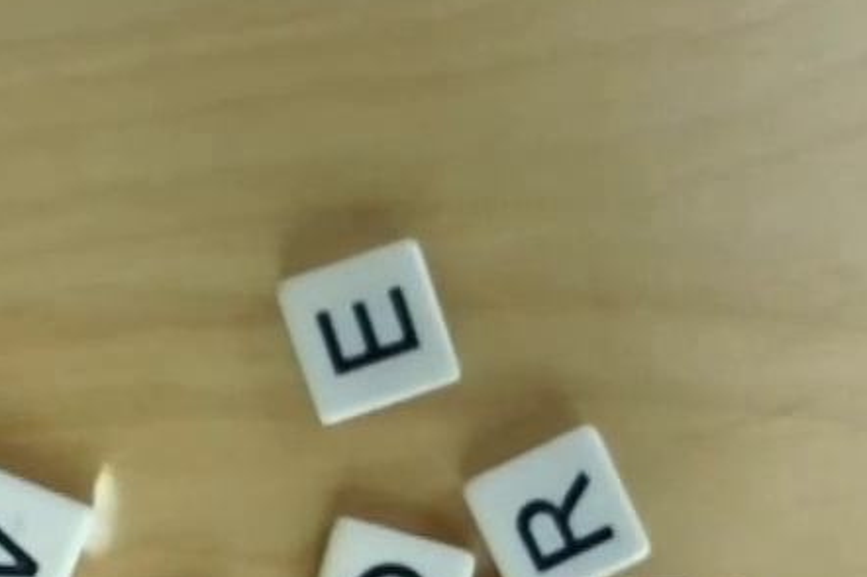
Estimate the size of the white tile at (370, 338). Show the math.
Physical size ≈ 1.9 cm
Endpoints: (344, 259), (392, 404)
Size in pixels = √((392 - 344)² + (404 - 259)²) = 153 px
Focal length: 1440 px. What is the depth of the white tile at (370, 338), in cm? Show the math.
Depth = focal length · physical size / size in pixels = 1440 · 1.9 / 153 = 17.9 cm
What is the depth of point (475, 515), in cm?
18.2
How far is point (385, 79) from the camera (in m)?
0.180
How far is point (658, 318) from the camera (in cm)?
18.5
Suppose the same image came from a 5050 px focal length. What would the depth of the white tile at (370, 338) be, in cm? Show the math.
Depth = focal length · physical size / size in pixels = 5050 · 1.9 / 153 = 62.7 cm
